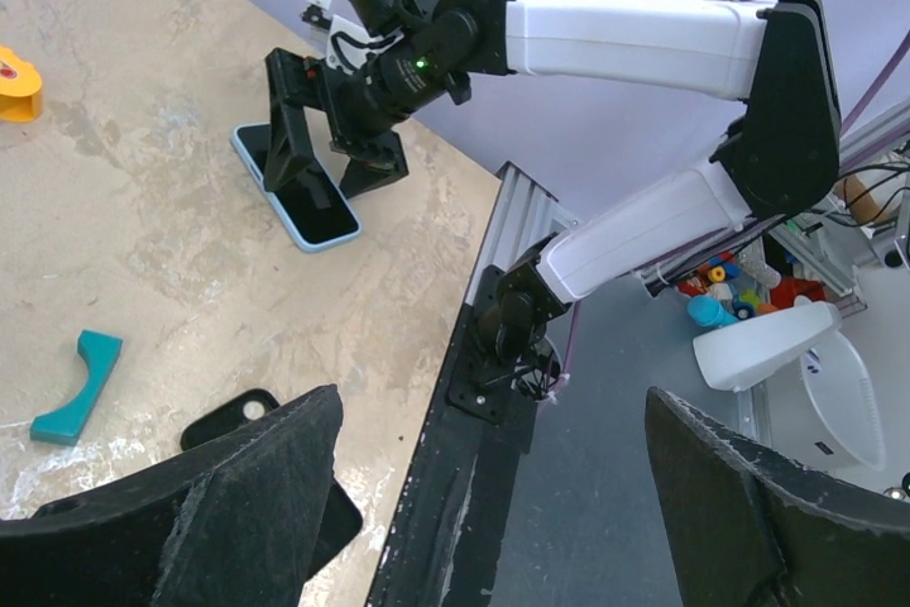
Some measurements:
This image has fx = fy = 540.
What advance is still needed to bring the fingertips level with the teal block at (57, 426)?
Answer: 9.7 centimeters
what sideways move puts the gripper in line with the teal block at (57, 426)?
Answer: left: 29.7 centimeters
